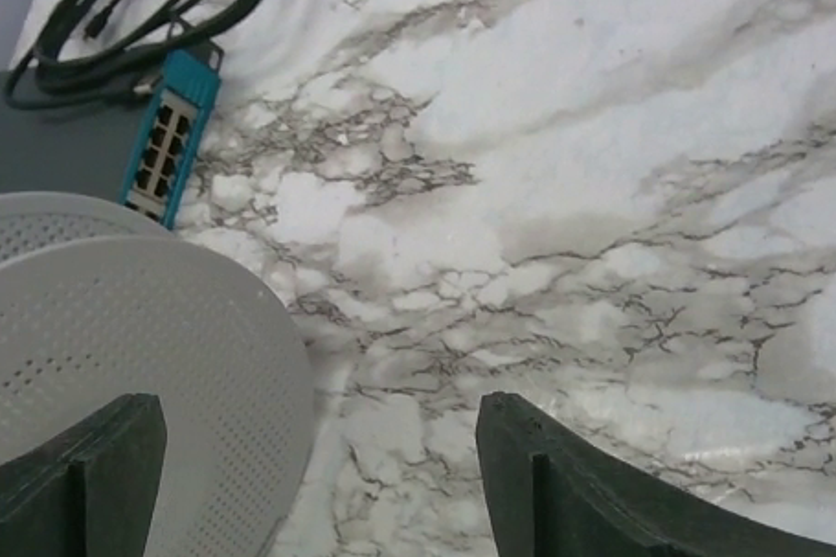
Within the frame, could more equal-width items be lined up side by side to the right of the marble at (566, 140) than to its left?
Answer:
no
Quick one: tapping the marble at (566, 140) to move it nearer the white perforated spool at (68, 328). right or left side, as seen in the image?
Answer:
right
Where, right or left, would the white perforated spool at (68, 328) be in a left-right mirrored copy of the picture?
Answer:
right
